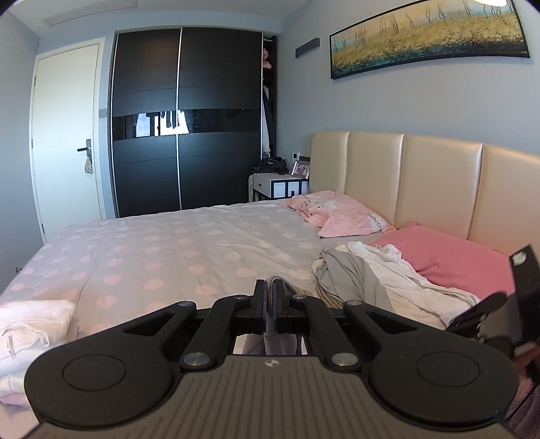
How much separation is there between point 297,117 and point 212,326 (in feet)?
8.151

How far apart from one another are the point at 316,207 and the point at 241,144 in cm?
149.1

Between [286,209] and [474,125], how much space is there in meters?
1.241

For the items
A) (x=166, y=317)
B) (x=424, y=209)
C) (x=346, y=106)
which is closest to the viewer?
(x=166, y=317)

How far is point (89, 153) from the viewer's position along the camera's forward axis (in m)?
1.953

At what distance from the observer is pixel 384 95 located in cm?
128.8

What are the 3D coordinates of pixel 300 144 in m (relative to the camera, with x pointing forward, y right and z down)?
(2.302, 0.278, -0.759)

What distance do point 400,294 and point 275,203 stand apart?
4.210 ft

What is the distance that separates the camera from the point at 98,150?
1.987 meters

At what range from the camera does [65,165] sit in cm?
187.0

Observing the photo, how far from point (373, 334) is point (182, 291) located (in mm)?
764

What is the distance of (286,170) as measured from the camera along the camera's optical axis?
2468mm

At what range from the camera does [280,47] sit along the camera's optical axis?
7.793 ft

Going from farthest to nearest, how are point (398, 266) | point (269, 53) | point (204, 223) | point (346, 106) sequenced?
point (269, 53) > point (346, 106) > point (204, 223) > point (398, 266)

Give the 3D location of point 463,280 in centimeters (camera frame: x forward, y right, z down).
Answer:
(62.5, 61.9, 18.0)

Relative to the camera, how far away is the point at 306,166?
2123 mm

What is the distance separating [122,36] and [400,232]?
297.7 centimetres

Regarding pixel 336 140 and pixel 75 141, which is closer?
pixel 336 140

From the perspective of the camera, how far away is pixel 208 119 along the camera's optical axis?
7.828 ft

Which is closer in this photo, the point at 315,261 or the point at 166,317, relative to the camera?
the point at 166,317

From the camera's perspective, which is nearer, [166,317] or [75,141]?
[166,317]

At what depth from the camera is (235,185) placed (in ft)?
8.815

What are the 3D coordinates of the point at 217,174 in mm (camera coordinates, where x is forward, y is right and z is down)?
(2585, -565, -531)
